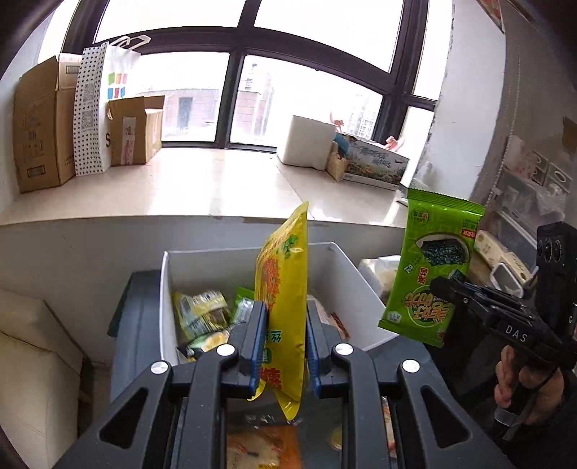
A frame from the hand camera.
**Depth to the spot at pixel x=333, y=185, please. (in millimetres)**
649

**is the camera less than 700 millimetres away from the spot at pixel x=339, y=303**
yes

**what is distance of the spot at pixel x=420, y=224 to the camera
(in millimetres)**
166

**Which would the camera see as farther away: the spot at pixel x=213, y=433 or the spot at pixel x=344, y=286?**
spot at pixel x=344, y=286

